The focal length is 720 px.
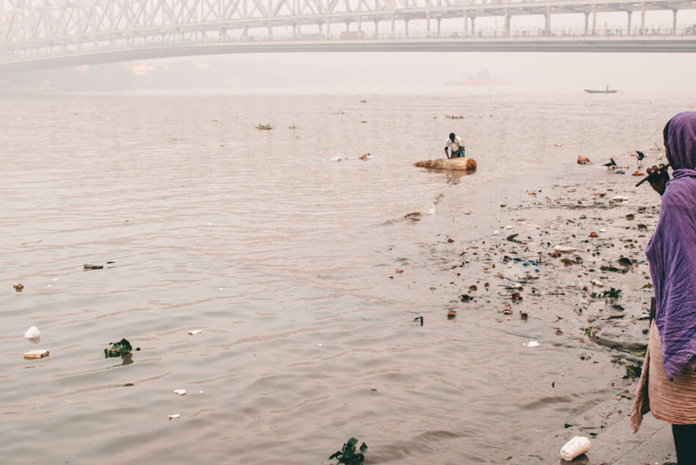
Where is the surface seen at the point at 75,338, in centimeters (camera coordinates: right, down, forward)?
(-218, 85, 563)

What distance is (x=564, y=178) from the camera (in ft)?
50.0

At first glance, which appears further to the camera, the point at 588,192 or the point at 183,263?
the point at 588,192

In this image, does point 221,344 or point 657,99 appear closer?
point 221,344

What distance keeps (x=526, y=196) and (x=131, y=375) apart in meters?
9.29

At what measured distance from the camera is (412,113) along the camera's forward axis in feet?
140

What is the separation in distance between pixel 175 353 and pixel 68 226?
217 inches

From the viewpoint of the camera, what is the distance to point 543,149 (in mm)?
21905

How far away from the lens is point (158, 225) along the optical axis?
1027 centimetres

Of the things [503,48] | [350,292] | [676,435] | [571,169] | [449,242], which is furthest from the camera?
[503,48]

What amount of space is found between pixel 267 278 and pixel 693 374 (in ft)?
16.0

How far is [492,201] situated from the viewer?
40.6 feet

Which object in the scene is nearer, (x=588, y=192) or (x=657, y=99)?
(x=588, y=192)

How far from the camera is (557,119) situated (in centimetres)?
3733

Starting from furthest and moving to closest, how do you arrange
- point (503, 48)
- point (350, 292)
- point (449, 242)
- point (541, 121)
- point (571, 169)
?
point (503, 48)
point (541, 121)
point (571, 169)
point (449, 242)
point (350, 292)

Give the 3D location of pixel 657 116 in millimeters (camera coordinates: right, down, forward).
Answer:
(15874, -6004, 38620)

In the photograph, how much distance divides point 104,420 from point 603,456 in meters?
2.82

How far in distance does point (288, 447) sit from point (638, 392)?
1.84m

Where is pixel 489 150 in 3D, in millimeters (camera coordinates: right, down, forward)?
(4124, -2416, 21589)

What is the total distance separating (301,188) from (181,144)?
11.2 metres

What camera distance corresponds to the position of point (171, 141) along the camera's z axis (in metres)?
25.1

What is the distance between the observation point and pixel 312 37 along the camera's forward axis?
76651mm

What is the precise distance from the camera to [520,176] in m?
15.7
